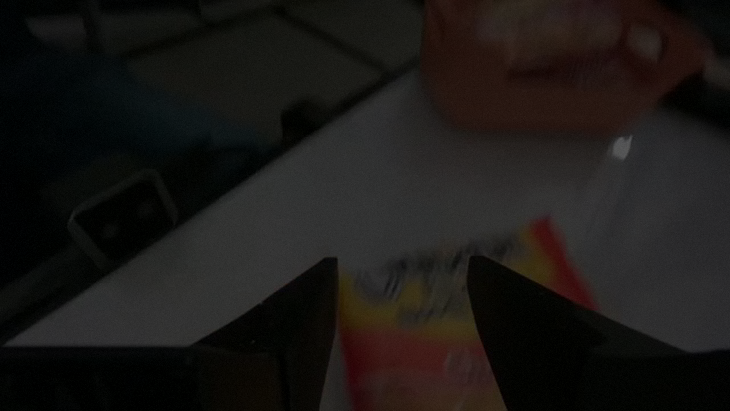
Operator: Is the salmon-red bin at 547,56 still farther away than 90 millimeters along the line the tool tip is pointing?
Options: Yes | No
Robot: Yes
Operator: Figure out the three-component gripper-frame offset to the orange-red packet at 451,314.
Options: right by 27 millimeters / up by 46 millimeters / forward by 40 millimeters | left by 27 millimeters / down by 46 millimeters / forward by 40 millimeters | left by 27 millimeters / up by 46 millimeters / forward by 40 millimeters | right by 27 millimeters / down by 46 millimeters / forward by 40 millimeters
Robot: right by 27 millimeters / down by 46 millimeters / forward by 40 millimeters
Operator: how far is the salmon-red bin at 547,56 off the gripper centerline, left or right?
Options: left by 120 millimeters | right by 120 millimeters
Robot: right by 120 millimeters
